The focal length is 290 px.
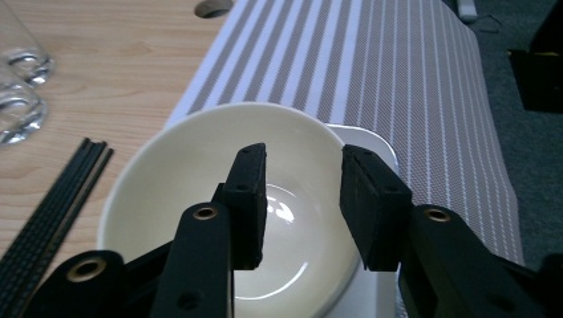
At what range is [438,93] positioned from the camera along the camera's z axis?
0.24 metres

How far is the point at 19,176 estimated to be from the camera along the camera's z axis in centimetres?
24.0

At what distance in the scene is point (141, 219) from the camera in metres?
0.15

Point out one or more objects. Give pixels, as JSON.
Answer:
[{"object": "bowl", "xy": [193, 199]}]

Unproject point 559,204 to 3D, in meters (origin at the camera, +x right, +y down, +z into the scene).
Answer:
(0.762, 0.125, 0.784)

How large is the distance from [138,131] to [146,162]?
118 mm

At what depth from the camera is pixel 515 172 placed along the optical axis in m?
0.85

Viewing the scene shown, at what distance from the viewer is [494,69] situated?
3.533 ft

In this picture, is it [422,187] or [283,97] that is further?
[283,97]

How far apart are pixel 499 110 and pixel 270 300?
1.13m

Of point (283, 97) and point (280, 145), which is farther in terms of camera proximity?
point (283, 97)

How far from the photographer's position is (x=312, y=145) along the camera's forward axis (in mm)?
160

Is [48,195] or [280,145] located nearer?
[280,145]

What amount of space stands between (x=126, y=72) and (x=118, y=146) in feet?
0.33

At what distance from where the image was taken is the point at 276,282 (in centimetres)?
17.1

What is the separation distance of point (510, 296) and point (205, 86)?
270mm

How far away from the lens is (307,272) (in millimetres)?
170

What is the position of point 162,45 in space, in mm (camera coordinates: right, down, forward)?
(-132, -127, 322)
